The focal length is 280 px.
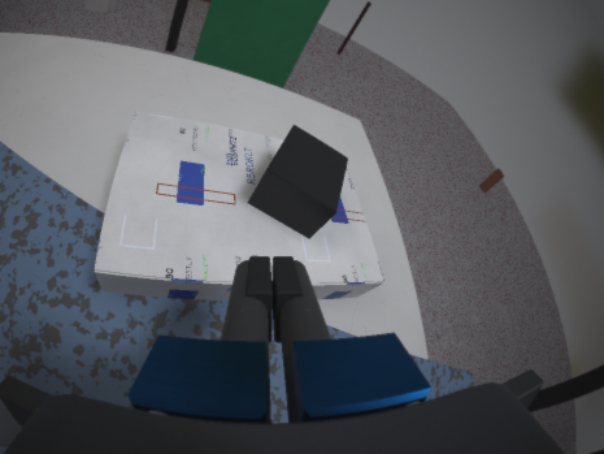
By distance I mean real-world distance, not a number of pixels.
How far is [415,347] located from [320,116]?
30.2 centimetres

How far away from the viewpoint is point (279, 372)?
0.161 meters

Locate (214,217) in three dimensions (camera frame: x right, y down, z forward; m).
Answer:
(-0.051, -0.005, 0.158)

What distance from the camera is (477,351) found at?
123.8cm

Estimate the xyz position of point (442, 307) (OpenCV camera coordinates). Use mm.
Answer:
(720, 412, 1260)

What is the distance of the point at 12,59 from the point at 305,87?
1.858 meters

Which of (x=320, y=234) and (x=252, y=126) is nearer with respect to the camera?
(x=320, y=234)

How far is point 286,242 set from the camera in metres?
0.174

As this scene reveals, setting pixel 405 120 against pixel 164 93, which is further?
pixel 405 120

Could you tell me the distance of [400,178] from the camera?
1.707m

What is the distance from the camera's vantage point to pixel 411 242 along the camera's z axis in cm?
139.4

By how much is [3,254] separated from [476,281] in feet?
6.614

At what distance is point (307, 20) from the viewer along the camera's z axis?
121.0 centimetres

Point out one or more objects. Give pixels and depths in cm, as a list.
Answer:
- book (209,219): 15.6 cm
- block (302,184): 15.7 cm

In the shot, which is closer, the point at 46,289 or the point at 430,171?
the point at 46,289

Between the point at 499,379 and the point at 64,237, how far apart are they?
1988 millimetres

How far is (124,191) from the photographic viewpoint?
0.135 metres

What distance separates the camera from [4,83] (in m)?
0.138
